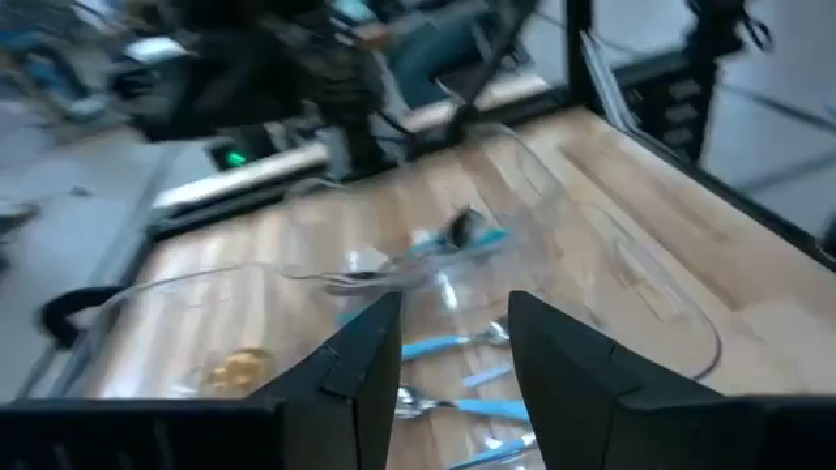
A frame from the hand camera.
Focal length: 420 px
* **move to the teal handle @ [500, 409] in tool frame:** 5 centimeters right, then 19 centimeters down, then 17 centimeters forward
